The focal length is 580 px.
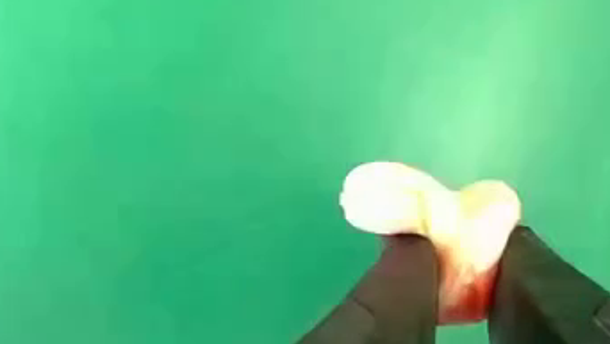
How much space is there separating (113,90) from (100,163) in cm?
1.9

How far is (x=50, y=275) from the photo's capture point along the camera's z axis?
158 mm

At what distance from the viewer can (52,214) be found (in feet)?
0.516

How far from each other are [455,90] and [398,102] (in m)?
0.016

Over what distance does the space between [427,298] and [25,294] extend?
0.118 m

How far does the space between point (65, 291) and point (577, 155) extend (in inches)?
5.52

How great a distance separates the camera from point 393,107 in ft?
0.508

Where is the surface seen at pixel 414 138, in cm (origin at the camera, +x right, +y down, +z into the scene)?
(3.0, -0.9, 15.5)

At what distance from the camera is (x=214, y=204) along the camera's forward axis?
15.6 centimetres

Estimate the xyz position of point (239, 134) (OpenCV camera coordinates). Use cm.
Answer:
(-1.6, -1.0, 15.6)

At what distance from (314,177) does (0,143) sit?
77mm

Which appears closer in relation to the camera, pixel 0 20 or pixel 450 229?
pixel 450 229

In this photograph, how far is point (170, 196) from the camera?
157mm

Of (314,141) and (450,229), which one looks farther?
(314,141)

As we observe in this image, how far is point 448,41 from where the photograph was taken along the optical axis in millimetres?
154

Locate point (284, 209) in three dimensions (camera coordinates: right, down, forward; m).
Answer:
(-0.005, 0.010, 0.156)

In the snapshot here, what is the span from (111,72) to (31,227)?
0.043 meters

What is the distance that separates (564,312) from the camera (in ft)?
0.219

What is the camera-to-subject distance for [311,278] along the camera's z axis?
0.515 feet

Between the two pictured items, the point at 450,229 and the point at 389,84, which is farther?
the point at 389,84

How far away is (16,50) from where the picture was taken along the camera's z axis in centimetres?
15.6
